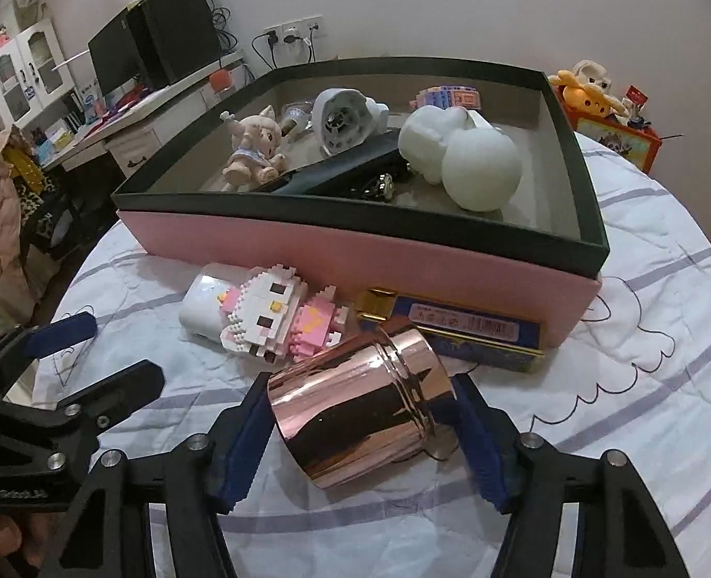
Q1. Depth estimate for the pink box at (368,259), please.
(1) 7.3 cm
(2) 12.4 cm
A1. (2) 12.4 cm

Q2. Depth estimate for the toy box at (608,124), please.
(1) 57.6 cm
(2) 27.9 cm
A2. (1) 57.6 cm

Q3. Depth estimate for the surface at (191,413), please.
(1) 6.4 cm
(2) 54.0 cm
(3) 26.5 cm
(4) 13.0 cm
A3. (4) 13.0 cm

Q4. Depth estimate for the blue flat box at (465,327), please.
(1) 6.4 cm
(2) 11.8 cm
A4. (2) 11.8 cm

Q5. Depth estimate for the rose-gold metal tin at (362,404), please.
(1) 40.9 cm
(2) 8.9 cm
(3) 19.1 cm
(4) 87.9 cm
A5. (2) 8.9 cm

